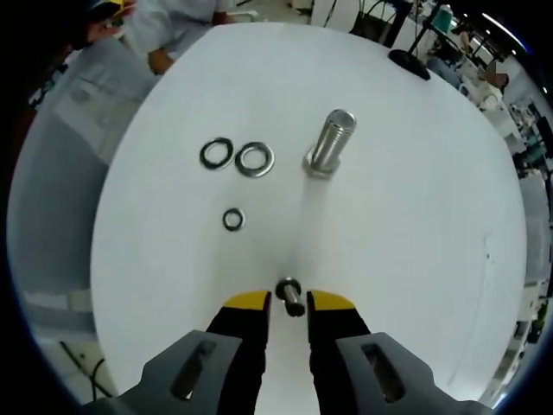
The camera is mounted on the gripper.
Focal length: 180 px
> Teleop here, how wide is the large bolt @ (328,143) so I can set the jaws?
To grasp the large bolt @ (328,143), the gripper must open about 0.018 metres.
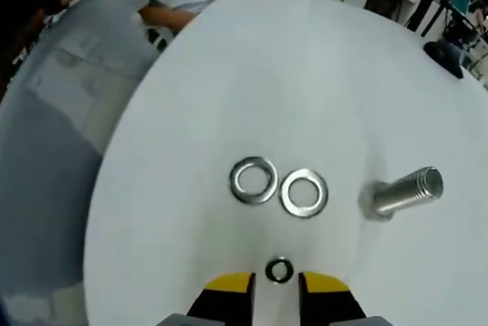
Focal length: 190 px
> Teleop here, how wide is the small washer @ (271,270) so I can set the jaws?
To grasp the small washer @ (271,270), the gripper must open about 0.019 metres.
